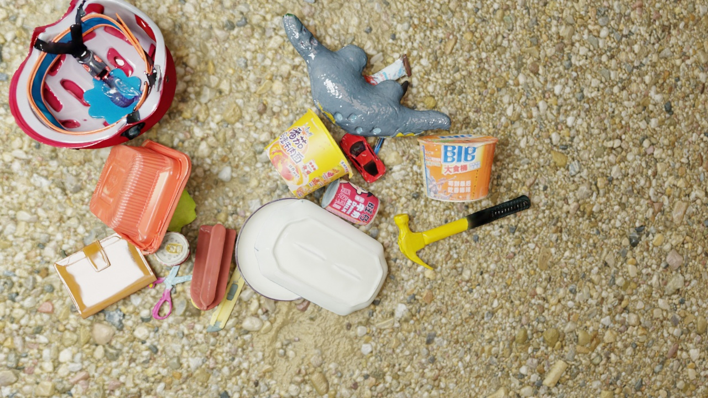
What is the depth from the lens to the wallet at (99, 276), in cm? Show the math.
Edge pixels: (68, 291), (141, 253)
Actual size parallel to the image plane ≈ 14.1 cm
Size in pixels = √((141 − 68)² + (291 − 253)²) = 82 px
Focal length ≈ 510 px
Distance from the camera = focal length × actual size ÷ size in pixels = 510 × 14.1 ÷ 82 = 87.7 cm
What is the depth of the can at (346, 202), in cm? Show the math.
Edge pixels: (326, 189), (376, 214)
Actual size parallel to the image plane ≈ 10.5 cm
Size in pixels = √((376 − 326)² + (214 − 189)²) = 56 px
Distance from the camera = focal length × actual size ÷ size in pixels = 510 × 10.5 ÷ 56 = 95.6 cm
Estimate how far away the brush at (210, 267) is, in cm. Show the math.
Edge pixels: (219, 224), (204, 310)
Actual size parallel to the image plane ≈ 15.0 cm
Size in pixels = √((219 − 204)² + (310 − 224)²) = 87 px
Distance from the camera = focal length × actual size ÷ size in pixels = 510 × 15.0 ÷ 87 = 87.9 cm
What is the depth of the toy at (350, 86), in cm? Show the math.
Edge pixels: (286, 13), (445, 128)
Actual size parallel to the image plane ≈ 35.6 cm
Size in pixels = √((445 − 286)² + (128 − 13)²) = 196 px
Distance from the camera = focal length × actual size ÷ size in pixels = 510 × 35.6 ÷ 196 = 92.6 cm
